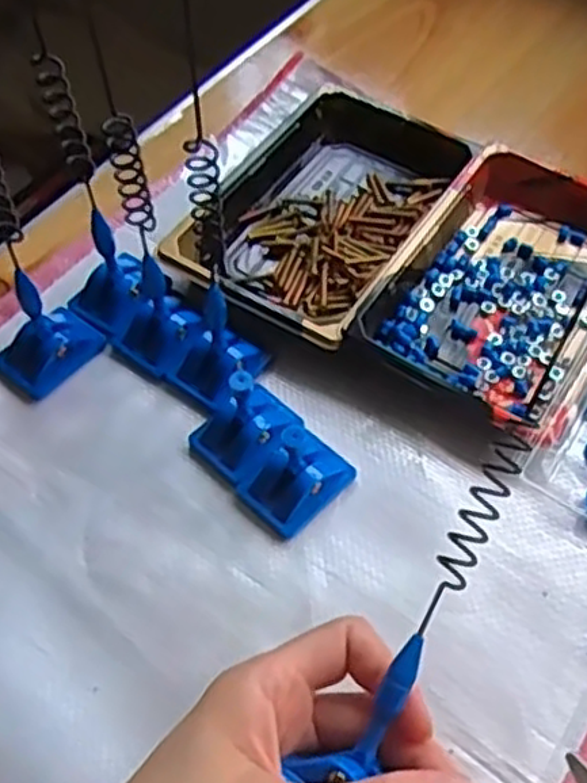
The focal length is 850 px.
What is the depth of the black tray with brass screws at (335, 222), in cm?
45.6
